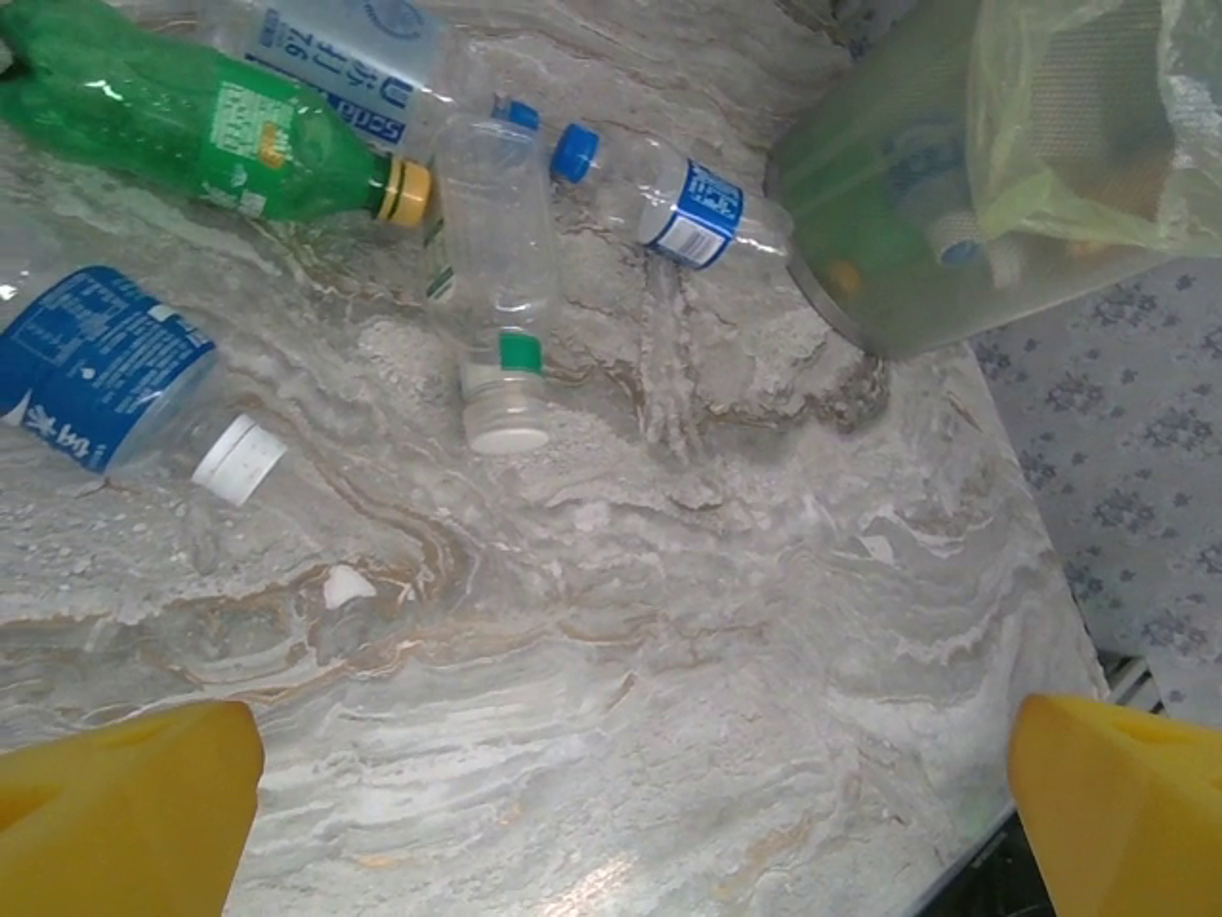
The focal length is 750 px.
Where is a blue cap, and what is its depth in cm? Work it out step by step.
Pixel: (575, 153)
Edges: (563, 179), (587, 129)
Span in pixels = √((587 - 563)² + (179 - 129)²) = 55 px
Actual span ≈ 3.1 cm
Distance = focal length · actual span / span in pixels = 750 · 3.1 / 55 = 42.3 cm
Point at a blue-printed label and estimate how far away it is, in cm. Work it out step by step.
Pixel: (96, 348)
Edges: (27, 428), (151, 299)
Span in pixels = √((151 - 27)² + (428 - 299)²) = 179 px
Actual span ≈ 5.8 cm
Distance = focal length · actual span / span in pixels = 750 · 5.8 / 179 = 24.3 cm
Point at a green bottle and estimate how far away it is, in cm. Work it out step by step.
Pixel: (121, 96)
Edges: (177, 189), (231, 61)
Span in pixels = √((231 - 177)² + (189 - 61)²) = 139 px
Actual span ≈ 5.7 cm
Distance = focal length · actual span / span in pixels = 750 · 5.7 / 139 = 30.8 cm
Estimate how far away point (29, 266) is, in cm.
24.6
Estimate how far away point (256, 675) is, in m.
0.299
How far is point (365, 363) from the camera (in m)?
0.360
